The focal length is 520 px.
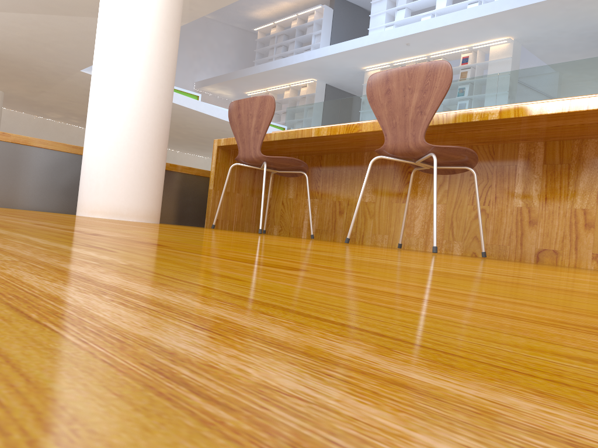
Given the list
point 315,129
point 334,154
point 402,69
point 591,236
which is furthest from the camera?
point 334,154

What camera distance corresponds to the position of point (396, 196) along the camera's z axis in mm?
2916

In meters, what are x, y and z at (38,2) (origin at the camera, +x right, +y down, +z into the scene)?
(-3.32, -2.83, 6.58)

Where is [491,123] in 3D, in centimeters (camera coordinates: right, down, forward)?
(79, -41, 211)

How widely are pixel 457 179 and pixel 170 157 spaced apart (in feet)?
45.4

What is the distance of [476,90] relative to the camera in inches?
360

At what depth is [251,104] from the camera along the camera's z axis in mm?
2647

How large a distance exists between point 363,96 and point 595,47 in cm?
448

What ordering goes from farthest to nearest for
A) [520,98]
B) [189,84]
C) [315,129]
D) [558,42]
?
[189,84] > [558,42] > [520,98] > [315,129]

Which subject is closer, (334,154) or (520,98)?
(334,154)

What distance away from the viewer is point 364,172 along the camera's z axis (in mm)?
3099

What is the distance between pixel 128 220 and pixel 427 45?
372 inches

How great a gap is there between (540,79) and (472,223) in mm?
6922

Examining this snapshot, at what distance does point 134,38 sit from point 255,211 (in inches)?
58.4

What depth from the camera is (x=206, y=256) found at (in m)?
0.34

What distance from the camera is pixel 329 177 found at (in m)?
3.31

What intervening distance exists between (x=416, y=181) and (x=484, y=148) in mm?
416

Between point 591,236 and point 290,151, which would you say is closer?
point 591,236

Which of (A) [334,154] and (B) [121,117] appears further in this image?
(A) [334,154]

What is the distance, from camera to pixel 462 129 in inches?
89.7

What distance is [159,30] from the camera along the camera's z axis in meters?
2.68

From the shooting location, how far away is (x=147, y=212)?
2.70m

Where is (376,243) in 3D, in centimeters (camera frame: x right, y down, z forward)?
(45, 11, 299)
